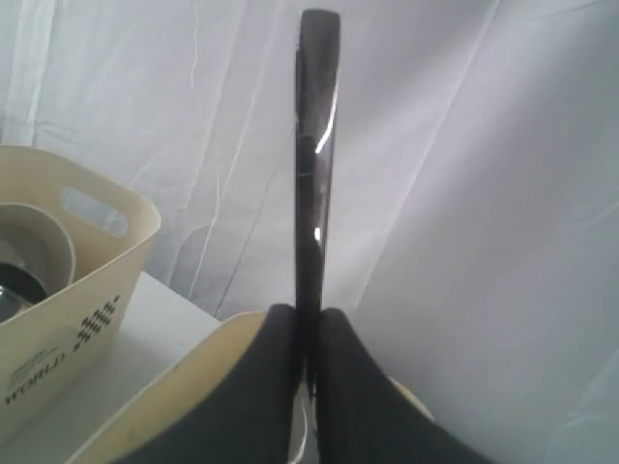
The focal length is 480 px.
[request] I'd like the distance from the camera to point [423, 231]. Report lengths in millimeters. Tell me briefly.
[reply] The range from the camera to point [423, 231] is 530 millimeters.
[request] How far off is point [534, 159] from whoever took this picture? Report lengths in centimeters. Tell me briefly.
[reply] The range from the camera to point [534, 159] is 46.6 centimeters.
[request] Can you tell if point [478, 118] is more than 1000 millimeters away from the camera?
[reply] No.
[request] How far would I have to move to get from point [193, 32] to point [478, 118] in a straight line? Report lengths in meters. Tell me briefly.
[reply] Taking depth into account, point [193, 32] and point [478, 118] are 0.369 meters apart.
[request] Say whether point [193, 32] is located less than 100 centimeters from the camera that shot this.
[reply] Yes.
